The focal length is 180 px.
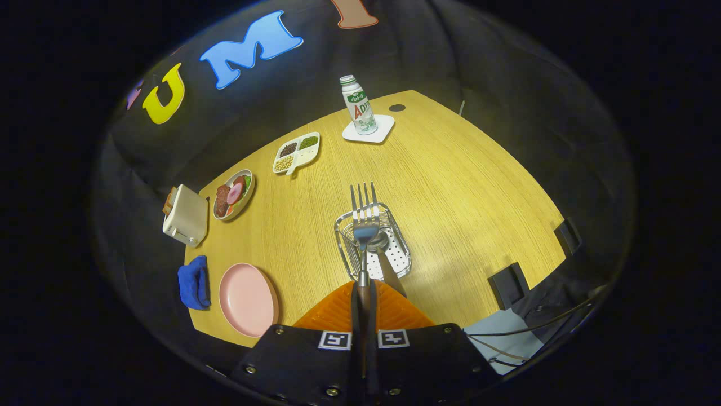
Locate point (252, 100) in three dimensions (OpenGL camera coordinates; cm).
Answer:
(-40.9, 43.9, -43.8)

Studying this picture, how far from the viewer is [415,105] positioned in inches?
19.65

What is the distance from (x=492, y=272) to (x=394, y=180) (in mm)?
278

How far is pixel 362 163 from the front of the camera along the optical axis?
42.2 cm

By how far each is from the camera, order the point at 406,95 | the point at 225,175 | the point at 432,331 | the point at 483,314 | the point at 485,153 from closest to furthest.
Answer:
the point at 432,331
the point at 483,314
the point at 485,153
the point at 406,95
the point at 225,175

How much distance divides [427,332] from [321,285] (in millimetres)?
267

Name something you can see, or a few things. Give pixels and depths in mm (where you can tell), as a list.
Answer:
- holder (396,260): 275 mm
- fork (365,220)

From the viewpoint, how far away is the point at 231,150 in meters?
0.59

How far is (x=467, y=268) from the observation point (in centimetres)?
24.0

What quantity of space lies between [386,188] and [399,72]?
52.6 cm

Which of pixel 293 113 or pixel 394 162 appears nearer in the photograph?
pixel 394 162

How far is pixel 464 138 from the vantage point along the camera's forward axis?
374 millimetres

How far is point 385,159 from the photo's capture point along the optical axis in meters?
0.41

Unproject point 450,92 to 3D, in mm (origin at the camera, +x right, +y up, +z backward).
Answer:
(335, 516, -517)

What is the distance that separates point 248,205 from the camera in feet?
1.55

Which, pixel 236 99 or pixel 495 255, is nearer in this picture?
pixel 495 255

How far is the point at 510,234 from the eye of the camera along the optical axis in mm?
241

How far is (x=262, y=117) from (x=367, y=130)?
439 millimetres
